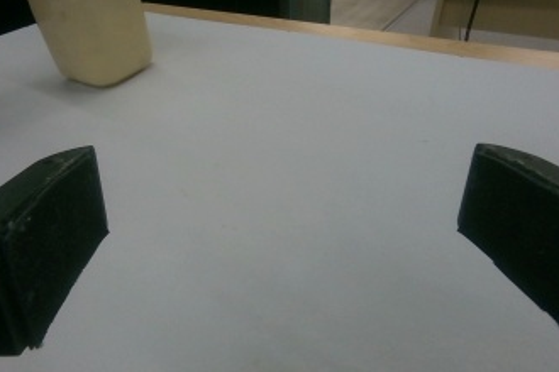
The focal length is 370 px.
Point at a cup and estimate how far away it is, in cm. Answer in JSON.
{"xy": [87, 21], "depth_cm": 33.1}
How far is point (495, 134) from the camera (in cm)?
26.6
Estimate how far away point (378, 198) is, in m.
0.23
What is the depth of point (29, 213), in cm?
6.2
